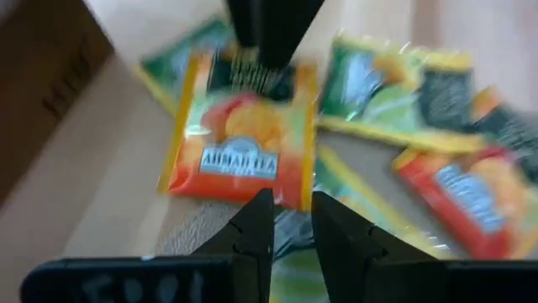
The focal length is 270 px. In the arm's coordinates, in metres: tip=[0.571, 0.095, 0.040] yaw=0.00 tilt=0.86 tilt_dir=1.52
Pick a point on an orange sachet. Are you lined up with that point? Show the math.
Orange sachet: pixel (242, 139)
Spot straight below the gripper: (294, 206)
Gap right in the image ≈ -0.023 m
Gap up in the image ≈ 0.030 m
Image right, in the arm's axes = (cos(yaw), sin(yaw)) = (cos(0.00), sin(0.00)) = (1.000, 0.000)
Image up, in the arm's axes = (-sin(yaw), cos(yaw)) = (0.000, 1.000)
Move = gap right × image right + gap up × image up = -0.023 × (1.000, 0.000) + 0.030 × (0.000, 1.000) = (-0.023, 0.030) m
Goal = tip + move = (0.571, 0.095) + (-0.023, 0.030) = (0.548, 0.125) m
Length of the move = √((-0.023)² + 0.030²) = 0.038 m
Lined up (within 0.02 m)? 0.038 ≥ 0.02, so no
